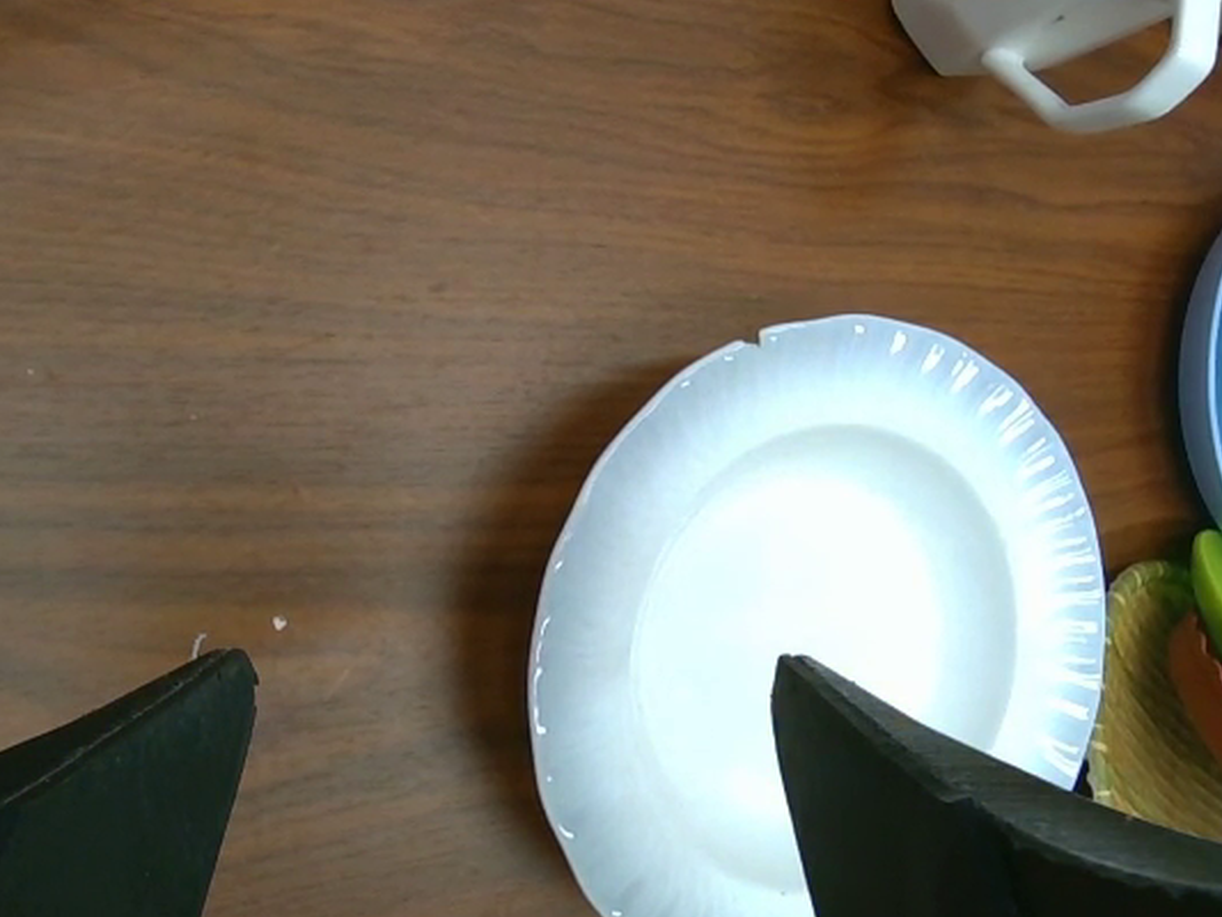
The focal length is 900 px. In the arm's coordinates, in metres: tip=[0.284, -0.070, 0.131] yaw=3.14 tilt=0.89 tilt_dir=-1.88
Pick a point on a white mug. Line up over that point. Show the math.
White mug: pixel (1007, 21)
Spot straight below the gripper: (381, 604)
Error right in the picture ≈ 0.189 m
Error up in the picture ≈ 0.183 m
Picture right, in the arm's axes = (cos(yaw), sin(yaw)) = (cos(3.14), sin(3.14)) = (-1.000, 0.002)
Picture up, in the arm's axes = (-sin(yaw), cos(yaw)) = (-0.002, -1.000)
Move = error right × picture right + error up × picture up = 0.189 × (-1.000, 0.002) + 0.183 × (-0.002, -1.000) = (-0.189, -0.183) m
Goal = tip + move = (0.284, -0.070) + (-0.189, -0.183) = (0.095, -0.253) m
Distance to move = √((-0.189)² + (-0.183)²) = 0.263 m
Lined up already (within 0.02 m)? 0.263 ≥ 0.02, so no
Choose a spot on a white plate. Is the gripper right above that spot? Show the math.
White plate: pixel (844, 491)
Spot straight below the gripper: (381, 604)
Error right in the picture ≈ 0.148 m
Error up in the picture ≈ 0.034 m
Picture right, in the arm's axes = (cos(yaw), sin(yaw)) = (cos(3.14), sin(3.14)) = (-1.000, 0.002)
Picture up, in the arm's axes = (-sin(yaw), cos(yaw)) = (-0.002, -1.000)
Move = error right × picture right + error up × picture up = 0.148 × (-1.000, 0.002) + 0.034 × (-0.002, -1.000) = (-0.148, -0.034) m
Goal = tip + move = (0.284, -0.070) + (-0.148, -0.034) = (0.136, -0.104) m
Distance to move = √((-0.148)² + (-0.034)²) = 0.152 m
Lined up (within 0.02 m)? 0.152 ≥ 0.02, so no
